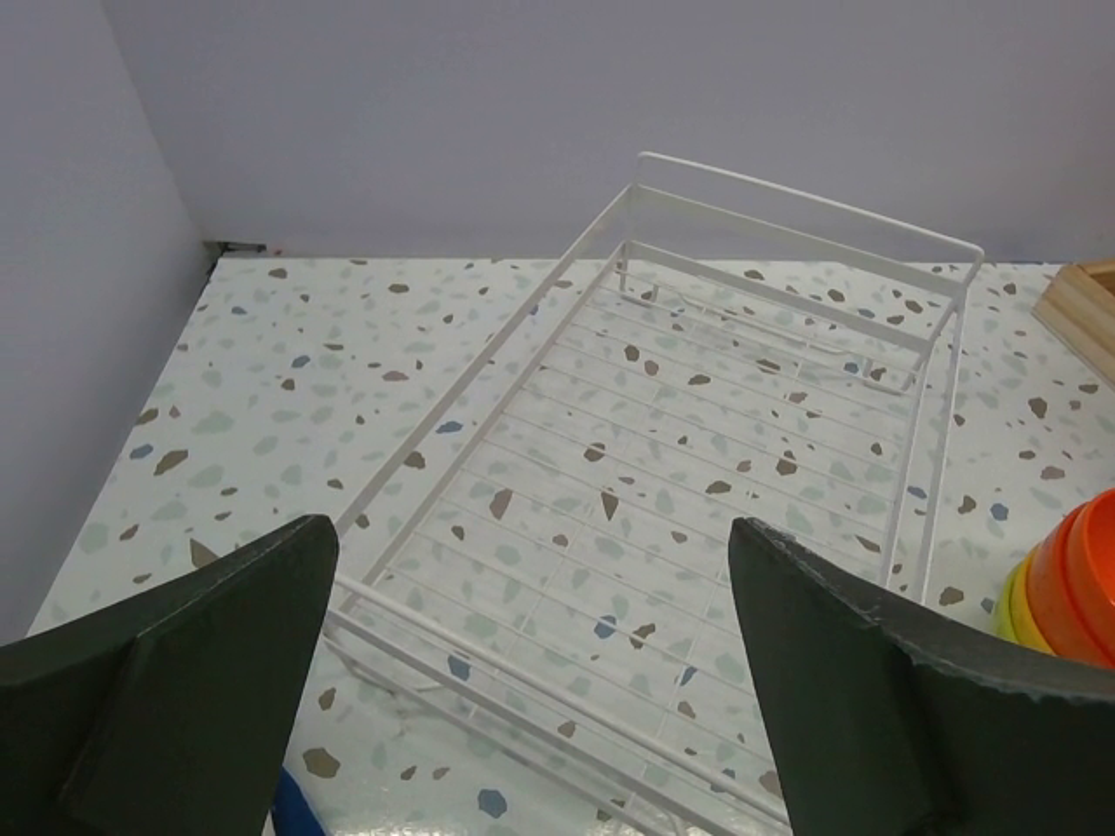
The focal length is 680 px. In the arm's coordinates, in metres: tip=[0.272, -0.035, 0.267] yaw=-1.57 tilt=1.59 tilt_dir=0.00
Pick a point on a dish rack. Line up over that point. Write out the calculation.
Dish rack: pixel (544, 605)
Spot straight below the gripper: (540, 825)
Offset right in the image ≈ 0.000 m
Offset up in the image ≈ 0.119 m
Image right, in the arm's axes = (cos(yaw), sin(yaw)) = (cos(-1.57), sin(-1.57)) = (0.001, -1.000)
Image up, in the arm's axes = (-sin(yaw), cos(yaw)) = (1.000, 0.001)
Move = offset right × image right + offset up × image up = 0.000 × (0.001, -1.000) + 0.119 × (1.000, 0.001) = (0.119, 0.000) m
Target = tip + move = (0.272, -0.035) + (0.119, 0.000) = (0.391, -0.035) m
Distance to move = √(0.119² + 0.000²) = 0.119 m
Lined up to begin with (within 0.02 m)? 0.119 ≥ 0.02, so no
